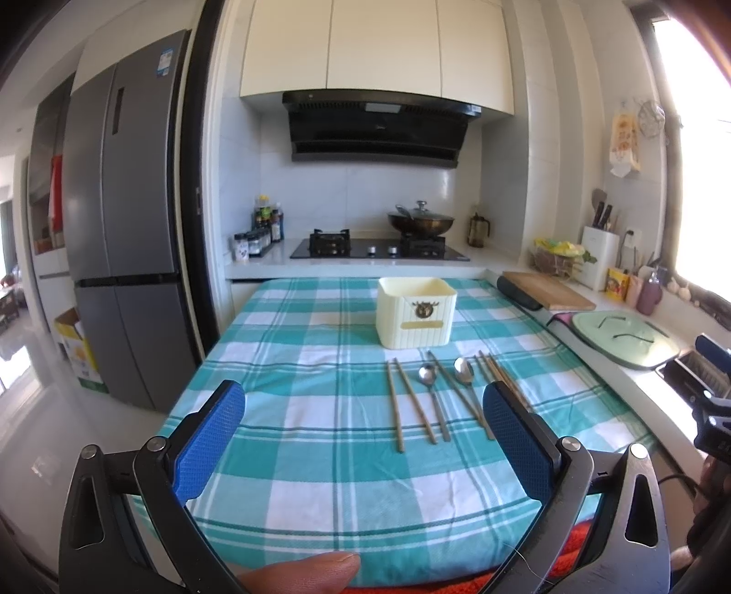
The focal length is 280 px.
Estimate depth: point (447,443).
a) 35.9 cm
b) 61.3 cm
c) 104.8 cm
a
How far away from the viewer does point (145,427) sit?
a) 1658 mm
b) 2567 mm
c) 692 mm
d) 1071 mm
d
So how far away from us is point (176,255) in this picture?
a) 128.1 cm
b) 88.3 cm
b
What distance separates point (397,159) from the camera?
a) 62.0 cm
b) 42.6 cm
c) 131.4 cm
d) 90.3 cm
c
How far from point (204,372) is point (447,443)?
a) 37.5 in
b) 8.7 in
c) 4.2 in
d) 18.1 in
d
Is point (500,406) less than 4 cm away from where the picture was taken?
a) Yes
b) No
b
